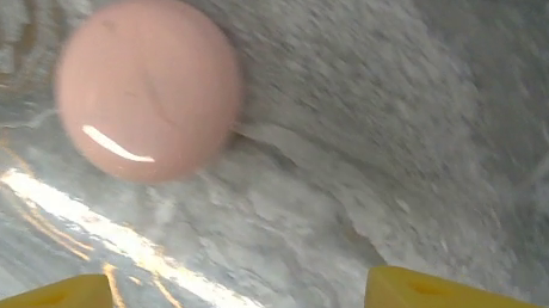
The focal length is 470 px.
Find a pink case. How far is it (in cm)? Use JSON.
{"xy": [149, 87], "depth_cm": 11.2}
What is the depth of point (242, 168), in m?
0.133
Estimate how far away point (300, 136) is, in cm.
12.9
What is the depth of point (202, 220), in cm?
13.8
